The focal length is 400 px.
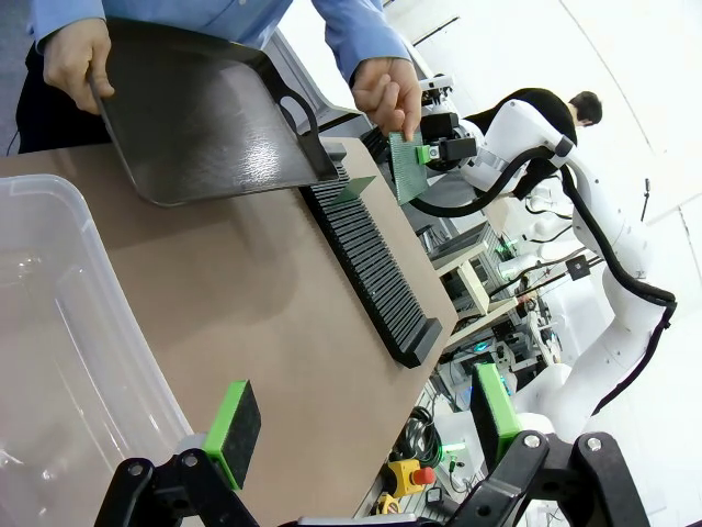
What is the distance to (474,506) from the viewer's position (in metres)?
0.07

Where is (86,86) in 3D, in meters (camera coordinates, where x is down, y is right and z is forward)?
(-0.187, -0.270, 0.311)

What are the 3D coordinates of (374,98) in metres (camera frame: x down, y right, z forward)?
(-0.215, 0.030, 0.470)

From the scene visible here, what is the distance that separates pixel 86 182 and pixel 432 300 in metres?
0.84

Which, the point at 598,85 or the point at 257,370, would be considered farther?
the point at 598,85

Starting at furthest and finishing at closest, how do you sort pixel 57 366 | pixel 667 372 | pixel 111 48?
pixel 667 372 > pixel 111 48 > pixel 57 366

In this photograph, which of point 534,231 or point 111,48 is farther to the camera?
point 534,231

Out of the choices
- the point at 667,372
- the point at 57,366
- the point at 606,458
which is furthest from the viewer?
the point at 667,372

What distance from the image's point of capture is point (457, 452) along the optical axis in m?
0.93

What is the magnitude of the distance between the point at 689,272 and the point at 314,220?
3.78 m

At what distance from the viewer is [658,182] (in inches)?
106.31

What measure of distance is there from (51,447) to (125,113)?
13.39 inches

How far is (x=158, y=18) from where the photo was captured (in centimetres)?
42.1

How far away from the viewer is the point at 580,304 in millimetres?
2906

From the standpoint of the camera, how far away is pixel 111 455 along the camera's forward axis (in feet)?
0.95

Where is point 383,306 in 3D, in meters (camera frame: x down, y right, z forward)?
(0.072, 0.063, 0.762)

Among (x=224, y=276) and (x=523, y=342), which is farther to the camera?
(x=523, y=342)

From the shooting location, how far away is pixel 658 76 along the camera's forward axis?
2421mm

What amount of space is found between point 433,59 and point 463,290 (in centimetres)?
214.5

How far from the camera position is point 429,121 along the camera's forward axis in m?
0.57

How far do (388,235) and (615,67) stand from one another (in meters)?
3.20

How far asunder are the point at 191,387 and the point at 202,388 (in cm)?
1.4

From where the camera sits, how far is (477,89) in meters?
3.15
